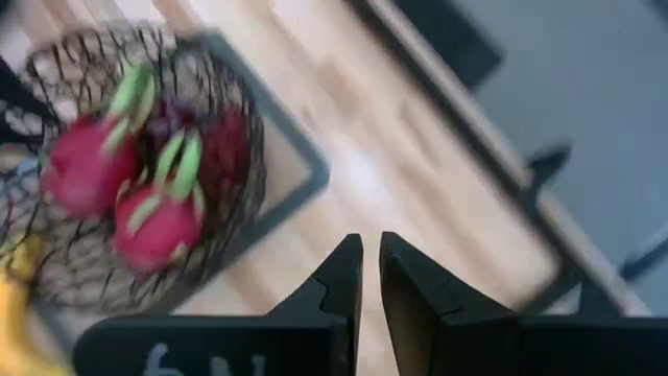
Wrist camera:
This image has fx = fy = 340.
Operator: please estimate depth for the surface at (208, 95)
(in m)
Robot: 0.471 metres
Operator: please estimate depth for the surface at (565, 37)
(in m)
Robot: 1.407 metres
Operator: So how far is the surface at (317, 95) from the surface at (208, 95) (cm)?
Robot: 15.4 centimetres
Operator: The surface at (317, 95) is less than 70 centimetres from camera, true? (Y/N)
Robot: Y
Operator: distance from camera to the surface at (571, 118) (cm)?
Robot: 135.9 centimetres
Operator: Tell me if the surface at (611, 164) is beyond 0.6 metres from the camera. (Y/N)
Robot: Y
